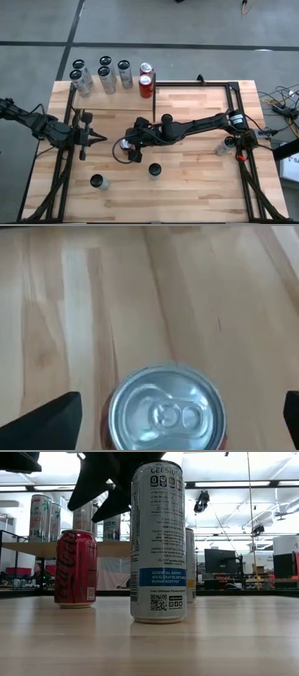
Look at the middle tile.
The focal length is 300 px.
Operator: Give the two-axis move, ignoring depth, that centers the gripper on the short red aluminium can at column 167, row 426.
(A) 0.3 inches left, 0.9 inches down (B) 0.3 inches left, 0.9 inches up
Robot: A
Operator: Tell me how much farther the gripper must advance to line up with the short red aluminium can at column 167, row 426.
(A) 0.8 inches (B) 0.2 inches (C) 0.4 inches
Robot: A
